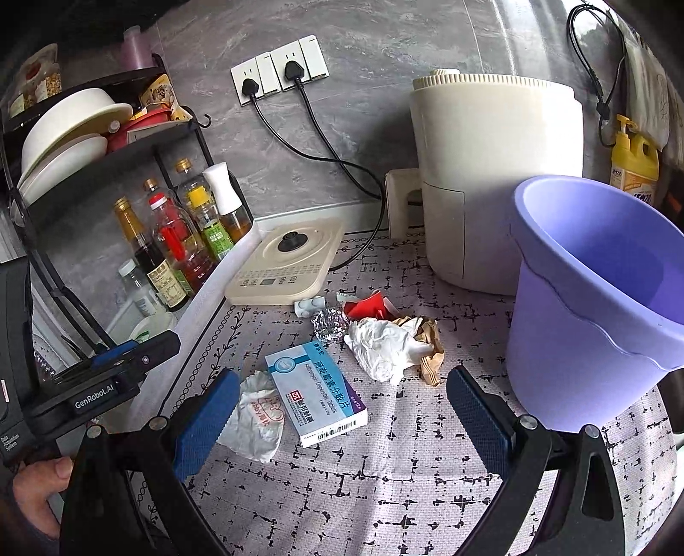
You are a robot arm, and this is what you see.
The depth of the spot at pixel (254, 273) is 425 millimeters.
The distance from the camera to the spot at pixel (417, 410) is 218 millimeters.
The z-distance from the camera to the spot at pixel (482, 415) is 75 millimeters.
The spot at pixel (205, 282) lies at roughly 449 millimeters from the camera.
